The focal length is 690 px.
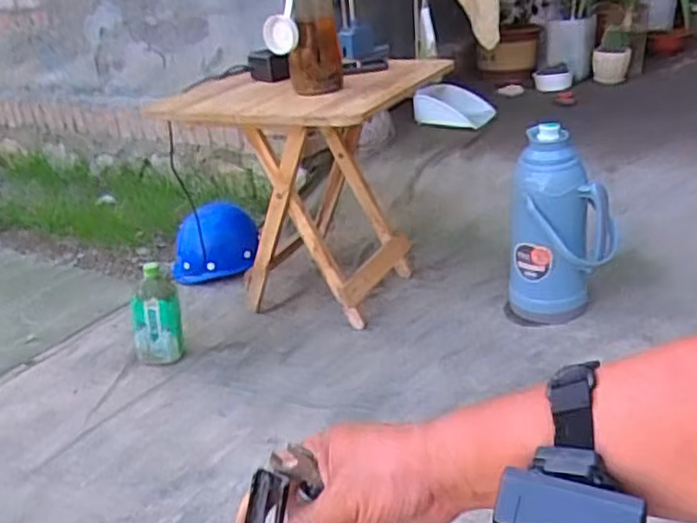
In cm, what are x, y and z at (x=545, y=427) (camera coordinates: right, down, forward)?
(10.8, 9.1, 37.6)

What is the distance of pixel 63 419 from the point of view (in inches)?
50.06

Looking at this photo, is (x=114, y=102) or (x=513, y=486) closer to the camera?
(x=513, y=486)

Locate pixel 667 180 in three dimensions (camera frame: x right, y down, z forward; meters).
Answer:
(0.799, -0.202, 1.712)

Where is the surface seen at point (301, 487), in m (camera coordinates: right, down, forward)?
(-0.030, 0.147, 0.446)

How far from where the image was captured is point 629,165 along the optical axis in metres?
1.823

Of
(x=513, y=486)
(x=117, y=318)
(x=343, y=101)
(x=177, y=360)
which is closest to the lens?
(x=513, y=486)

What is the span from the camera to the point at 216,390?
4.283ft

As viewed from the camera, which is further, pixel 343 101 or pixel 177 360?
pixel 177 360

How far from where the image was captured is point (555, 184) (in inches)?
50.60

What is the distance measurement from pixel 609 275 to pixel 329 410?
666 millimetres

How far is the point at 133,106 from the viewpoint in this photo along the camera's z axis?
2361 mm

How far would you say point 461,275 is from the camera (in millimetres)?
1631

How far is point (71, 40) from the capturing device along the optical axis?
2415 millimetres

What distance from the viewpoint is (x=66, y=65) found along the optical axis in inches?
97.00

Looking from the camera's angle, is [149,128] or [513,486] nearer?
[513,486]

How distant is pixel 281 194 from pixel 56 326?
63.4 centimetres

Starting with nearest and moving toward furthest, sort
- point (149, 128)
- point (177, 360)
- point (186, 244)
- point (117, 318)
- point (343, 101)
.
1. point (343, 101)
2. point (177, 360)
3. point (117, 318)
4. point (186, 244)
5. point (149, 128)

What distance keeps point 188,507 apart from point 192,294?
2.208 feet

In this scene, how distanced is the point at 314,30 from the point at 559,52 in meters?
1.747

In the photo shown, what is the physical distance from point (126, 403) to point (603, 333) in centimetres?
94.7

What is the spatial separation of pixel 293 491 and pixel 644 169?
160.3 centimetres

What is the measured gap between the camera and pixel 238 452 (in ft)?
3.773
